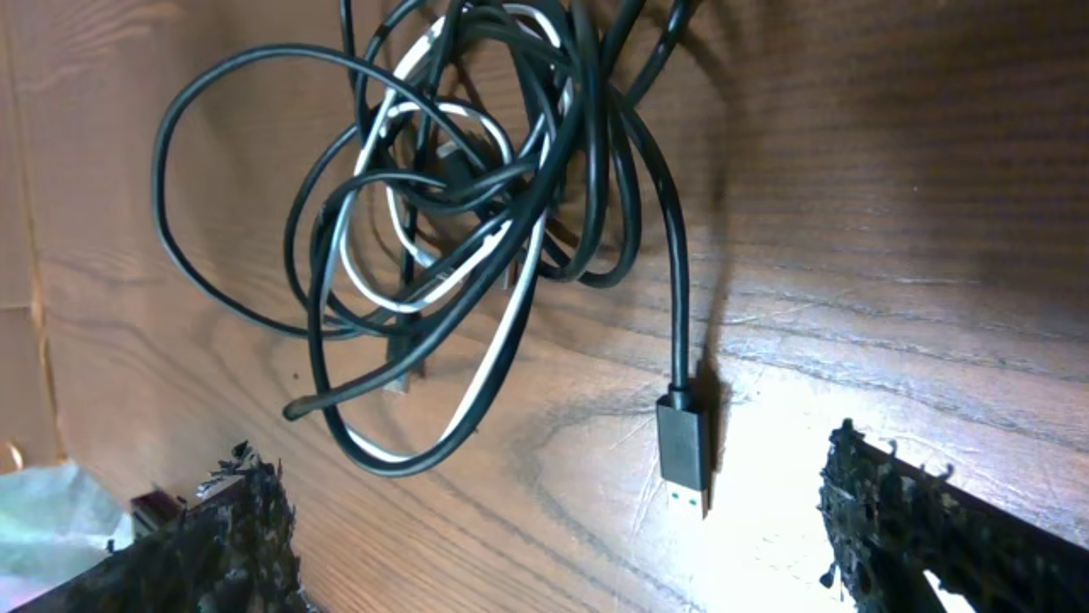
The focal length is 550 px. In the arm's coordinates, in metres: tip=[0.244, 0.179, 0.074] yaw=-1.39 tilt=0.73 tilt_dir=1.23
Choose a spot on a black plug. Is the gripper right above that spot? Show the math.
Black plug: at (683, 446)
Where the gripper would land: (724, 398)
Gap right in the image ≈ -0.011 m
Gap up in the image ≈ -0.015 m
Image right, in the arm's axes = (cos(yaw), sin(yaw)) = (cos(-1.39), sin(-1.39)) = (0.180, -0.984)
Image up, in the arm's axes = (-sin(yaw), cos(yaw)) = (0.984, 0.180)
Move = gap right × image right + gap up × image up = -0.011 × (0.180, -0.984) + (-0.015) × (0.984, 0.180) = (-0.017, 0.008) m
Goal = tip + move = (0.244, 0.179) + (-0.017, 0.008) = (0.227, 0.187) m
Distance to move = √((-0.017)² + 0.008²) = 0.019 m
Lined up (within 0.02 m)? 0.019 < 0.02, so yes
